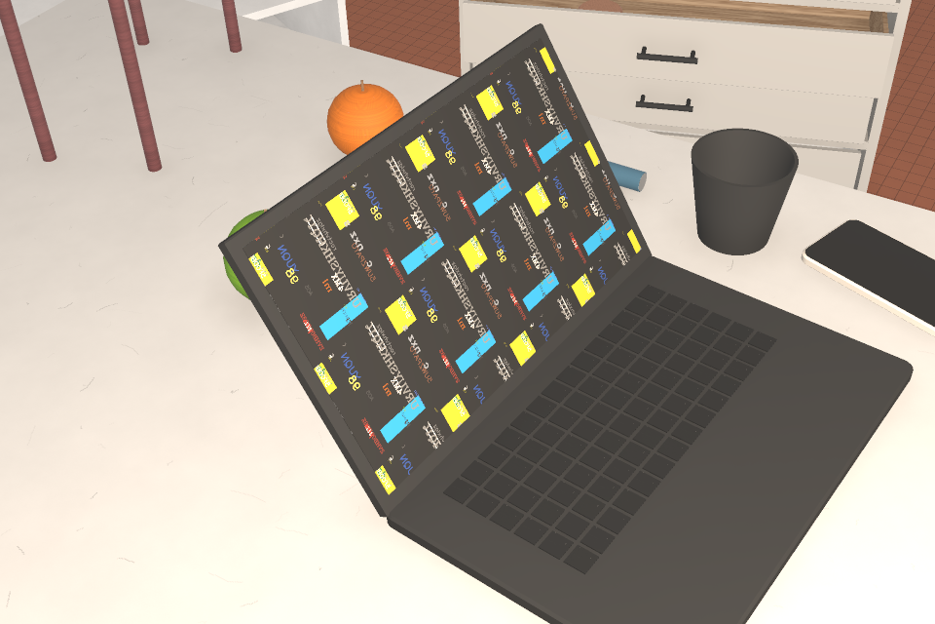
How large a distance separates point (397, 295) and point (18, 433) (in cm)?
29.7

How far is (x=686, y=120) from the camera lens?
88.93 inches

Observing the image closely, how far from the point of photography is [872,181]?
2.392 metres

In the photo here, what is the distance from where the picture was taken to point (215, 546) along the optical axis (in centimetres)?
77.8

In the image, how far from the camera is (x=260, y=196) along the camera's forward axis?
1073mm

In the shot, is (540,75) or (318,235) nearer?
(318,235)

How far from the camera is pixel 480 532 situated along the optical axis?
0.766 m

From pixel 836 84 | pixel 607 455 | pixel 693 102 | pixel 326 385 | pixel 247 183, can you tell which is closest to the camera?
pixel 326 385

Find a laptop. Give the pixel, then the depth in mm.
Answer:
[552,364], 882 mm

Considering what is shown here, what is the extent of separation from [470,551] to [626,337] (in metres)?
0.228

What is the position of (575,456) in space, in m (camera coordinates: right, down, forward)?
(0.073, 0.098, 0.812)

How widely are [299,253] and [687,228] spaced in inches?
15.72

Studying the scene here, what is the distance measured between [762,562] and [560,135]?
0.356 m

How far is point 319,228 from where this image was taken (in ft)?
2.504

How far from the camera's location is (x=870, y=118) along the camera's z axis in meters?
2.232

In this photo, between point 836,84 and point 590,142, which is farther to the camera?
point 836,84

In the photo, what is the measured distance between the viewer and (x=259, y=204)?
1.064 meters

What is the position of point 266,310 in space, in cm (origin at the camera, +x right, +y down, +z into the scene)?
(-12.3, -0.1, 73.2)
